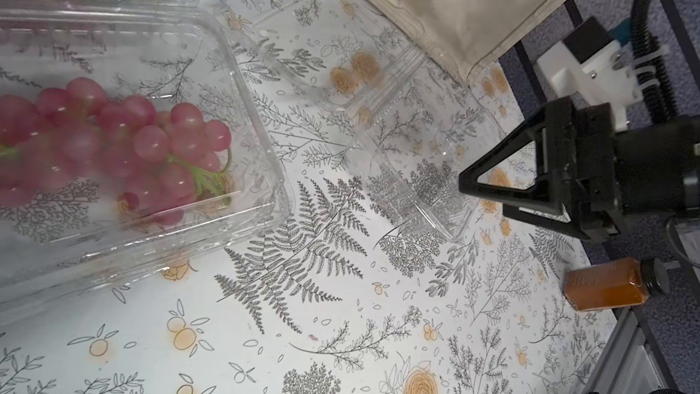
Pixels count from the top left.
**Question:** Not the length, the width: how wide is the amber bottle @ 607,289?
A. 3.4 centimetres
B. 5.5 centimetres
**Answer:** B. 5.5 centimetres

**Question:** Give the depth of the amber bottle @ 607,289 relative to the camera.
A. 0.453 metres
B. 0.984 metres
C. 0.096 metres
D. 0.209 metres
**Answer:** A. 0.453 metres

